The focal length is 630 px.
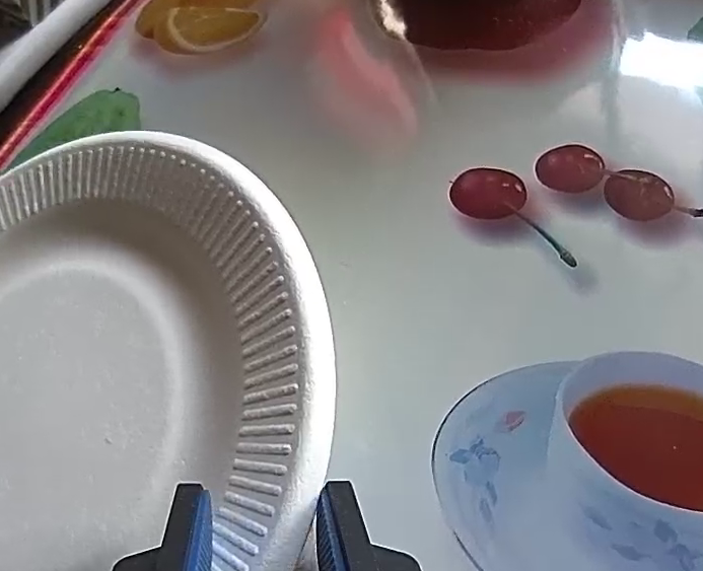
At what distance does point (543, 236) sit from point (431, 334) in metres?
0.040

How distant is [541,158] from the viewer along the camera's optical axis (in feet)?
0.555

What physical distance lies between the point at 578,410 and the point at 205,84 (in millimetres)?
172

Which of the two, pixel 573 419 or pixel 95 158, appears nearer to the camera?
pixel 573 419

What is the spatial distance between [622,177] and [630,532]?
3.68 inches

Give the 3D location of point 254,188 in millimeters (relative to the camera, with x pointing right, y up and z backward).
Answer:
(-24, 24, -153)

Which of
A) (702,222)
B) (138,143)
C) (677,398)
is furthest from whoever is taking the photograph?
(138,143)

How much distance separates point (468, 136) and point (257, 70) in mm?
86

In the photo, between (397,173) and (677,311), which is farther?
(397,173)

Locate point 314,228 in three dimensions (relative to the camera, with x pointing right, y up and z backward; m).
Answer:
(-0.010, 0.016, -0.173)

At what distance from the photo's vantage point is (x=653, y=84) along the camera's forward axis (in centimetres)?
17.6

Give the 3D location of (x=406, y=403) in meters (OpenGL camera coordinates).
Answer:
(0.013, -0.027, -0.141)

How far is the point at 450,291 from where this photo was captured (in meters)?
0.154

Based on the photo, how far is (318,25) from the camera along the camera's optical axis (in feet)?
0.742

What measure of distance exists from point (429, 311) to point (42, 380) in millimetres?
108

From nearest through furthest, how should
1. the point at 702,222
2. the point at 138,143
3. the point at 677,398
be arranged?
the point at 677,398 < the point at 702,222 < the point at 138,143

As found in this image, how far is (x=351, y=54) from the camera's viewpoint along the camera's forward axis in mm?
212

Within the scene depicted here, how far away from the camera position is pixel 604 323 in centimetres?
14.0

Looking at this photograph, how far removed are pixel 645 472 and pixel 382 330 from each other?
0.233 ft

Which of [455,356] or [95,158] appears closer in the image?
[455,356]

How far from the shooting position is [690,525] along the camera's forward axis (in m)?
0.111

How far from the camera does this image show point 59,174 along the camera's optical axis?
17.8cm

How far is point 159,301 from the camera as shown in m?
0.160
